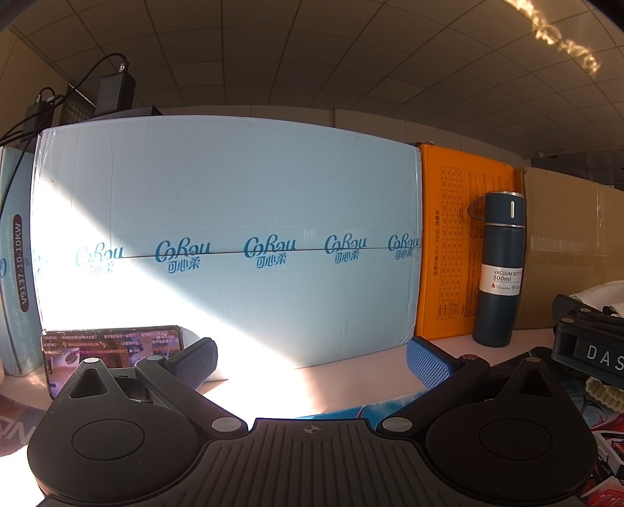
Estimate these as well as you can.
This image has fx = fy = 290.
1. Farther one, the pink table located at column 351, row 374 or the phone located at column 113, row 347?
the pink table
2. Which of pixel column 437, row 488 or pixel column 173, row 176 is the shorter distance from the camera?
pixel column 437, row 488
3. How far off is pixel column 353, row 340 from whoever took this picture?
35.3 centimetres
4. Work out how far pixel column 427, row 331 is from the camera's viewpoint.
39.9 centimetres
5. Figure out whether pixel column 533, row 164 or pixel column 199, row 78 is nearer the camera.
pixel column 199, row 78
6. I'm wondering how far pixel column 386, row 75 is from the phone located at column 113, row 347.
345.0 centimetres
